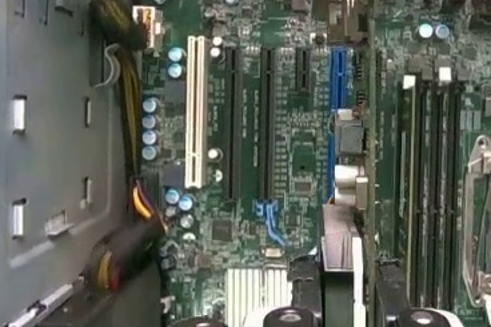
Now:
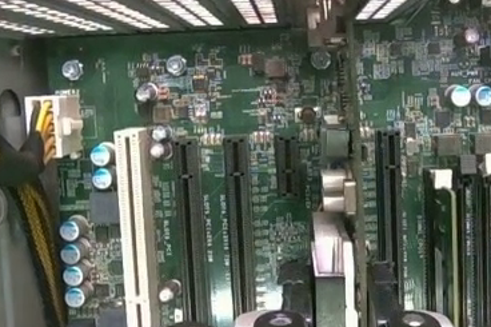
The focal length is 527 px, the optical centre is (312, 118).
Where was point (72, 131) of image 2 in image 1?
[160, 33]
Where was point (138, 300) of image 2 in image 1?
[194, 154]
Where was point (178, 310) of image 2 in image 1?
[219, 171]
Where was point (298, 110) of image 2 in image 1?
[312, 34]
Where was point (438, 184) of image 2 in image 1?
[405, 86]
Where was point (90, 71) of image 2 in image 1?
out of view
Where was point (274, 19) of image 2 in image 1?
out of view
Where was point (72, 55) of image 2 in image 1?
out of view
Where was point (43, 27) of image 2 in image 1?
out of view
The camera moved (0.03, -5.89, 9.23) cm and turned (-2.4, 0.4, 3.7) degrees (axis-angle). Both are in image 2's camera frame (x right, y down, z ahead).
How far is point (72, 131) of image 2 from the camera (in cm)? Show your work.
Match in image 1: (160, 33)
Lens distortion: small
Corrected for the turn = (160, 33) rotated by (2.4, -0.4, -3.7) degrees = (149, 20)
Shift in y = 20 - 131 = -111 px
Pixels from centre = 20 - 118 = -98 px
Depth = (focal length · move down - pixels from centre · move ahead) / shift = (527 · (-5.89) - (-98) · 9.23) / (-111) = (-3104.03 - (-904.54)) / (-111) = -2199.49 / (-111) = 19.8 cm
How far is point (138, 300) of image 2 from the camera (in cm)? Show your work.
Match in image 1: (194, 154)
Lens distortion: small
Corrected for the turn = (194, 154) rotated by (2.4, -0.4, -3.7) degrees = (192, 140)
Shift in y = 140 - 300 = -160 px
Pixels from centre = 140 - 118 = 22 px
Depth = (focal length · move down - pixels from centre · move ahead) / shift = (527 · (-5.89) - 22 · 9.23) / (-160) = (-3104.03 - 203.06) / (-160) = -3307.09 / (-160) = 20.7 cm
